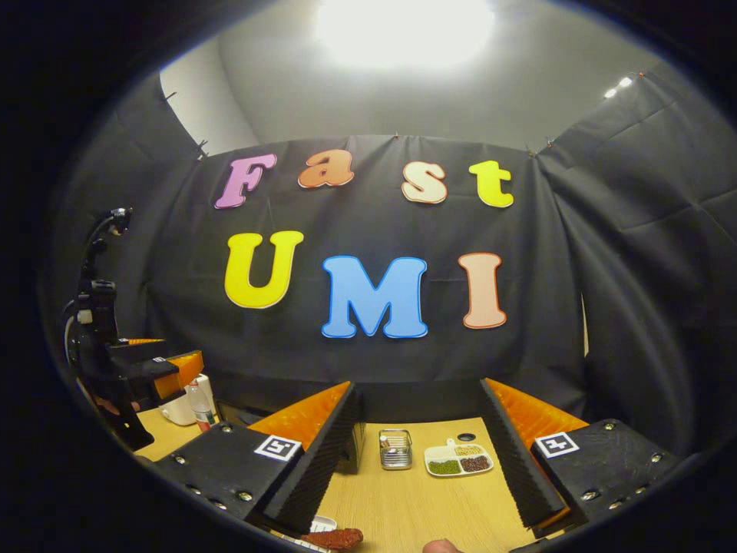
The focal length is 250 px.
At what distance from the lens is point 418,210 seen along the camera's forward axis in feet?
2.88

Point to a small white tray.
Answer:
[319,524]

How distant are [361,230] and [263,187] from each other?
21.44 inches

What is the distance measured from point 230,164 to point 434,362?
1.38 m

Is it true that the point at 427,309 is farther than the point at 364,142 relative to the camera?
No

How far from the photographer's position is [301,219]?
92.5 cm

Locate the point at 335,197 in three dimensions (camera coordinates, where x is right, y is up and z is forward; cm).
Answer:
(-14.0, 35.7, 93.7)

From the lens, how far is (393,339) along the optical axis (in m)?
0.77

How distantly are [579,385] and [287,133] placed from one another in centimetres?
322.2

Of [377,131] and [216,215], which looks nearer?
[216,215]

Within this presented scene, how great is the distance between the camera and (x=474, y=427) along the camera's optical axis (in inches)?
22.37

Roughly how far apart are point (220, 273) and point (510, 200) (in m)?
1.24

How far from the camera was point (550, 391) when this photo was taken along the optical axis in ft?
1.99

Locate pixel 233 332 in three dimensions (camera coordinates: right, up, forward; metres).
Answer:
(-0.529, -0.235, 0.825)

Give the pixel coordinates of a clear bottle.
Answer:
[203,407]

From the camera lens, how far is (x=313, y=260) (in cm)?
87.0

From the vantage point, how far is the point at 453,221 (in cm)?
85.2

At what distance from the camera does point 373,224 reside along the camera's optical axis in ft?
2.89

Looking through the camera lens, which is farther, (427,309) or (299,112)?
(299,112)

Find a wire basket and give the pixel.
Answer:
(396, 448)
